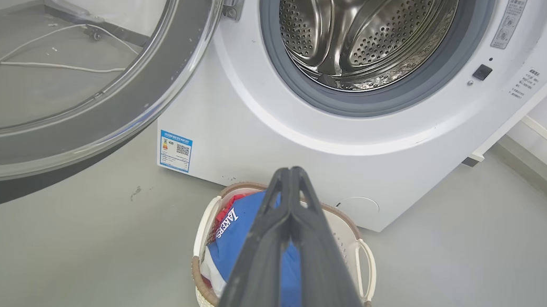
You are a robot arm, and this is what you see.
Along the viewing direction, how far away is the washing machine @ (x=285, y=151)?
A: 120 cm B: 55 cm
B: 55 cm

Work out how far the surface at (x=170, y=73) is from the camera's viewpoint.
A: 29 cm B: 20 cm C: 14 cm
A: 29 cm

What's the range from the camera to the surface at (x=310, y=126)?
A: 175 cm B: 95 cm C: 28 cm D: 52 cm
D: 52 cm

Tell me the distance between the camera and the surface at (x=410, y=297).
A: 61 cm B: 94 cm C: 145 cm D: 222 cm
A: 61 cm

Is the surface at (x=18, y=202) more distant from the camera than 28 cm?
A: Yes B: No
A: Yes

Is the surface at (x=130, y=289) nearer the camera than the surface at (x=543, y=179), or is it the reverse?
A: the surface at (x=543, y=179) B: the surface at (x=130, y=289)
B: the surface at (x=130, y=289)

